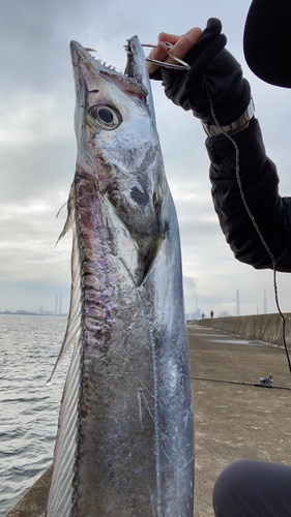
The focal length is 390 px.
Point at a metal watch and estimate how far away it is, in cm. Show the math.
Location: (233, 124)
Edge pixels: (207, 134), (254, 112)
Size in pixels = sqrt((254 - 207)^2 + (134 - 112)^2) = 52 px
Real size: about 7.0 cm
Depth = focal length * real size / size in pixels = 390 * 7.0 / 52 = 52.5 cm
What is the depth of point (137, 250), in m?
0.354
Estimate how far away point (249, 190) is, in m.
0.563
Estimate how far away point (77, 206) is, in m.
0.359
